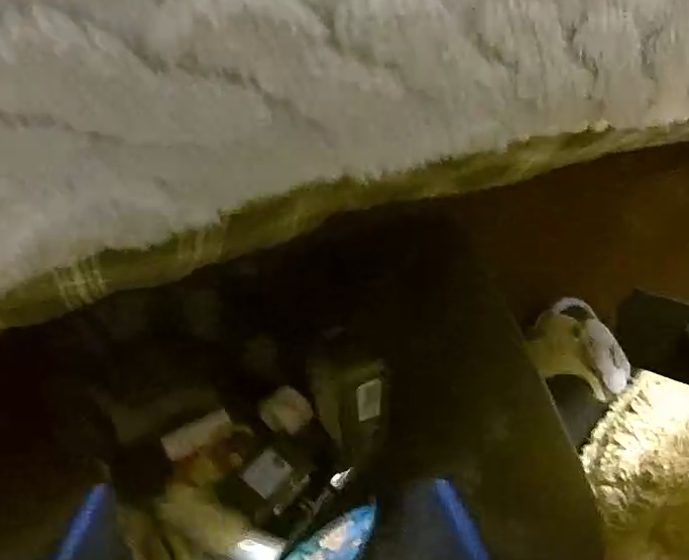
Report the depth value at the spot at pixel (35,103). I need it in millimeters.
~84 mm

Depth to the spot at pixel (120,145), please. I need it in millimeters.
~99 mm

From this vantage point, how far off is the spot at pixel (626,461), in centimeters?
~36 cm

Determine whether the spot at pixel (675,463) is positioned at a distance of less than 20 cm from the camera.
no

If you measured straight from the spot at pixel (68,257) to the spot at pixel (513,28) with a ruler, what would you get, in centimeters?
~10 cm

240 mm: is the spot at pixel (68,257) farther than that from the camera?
no

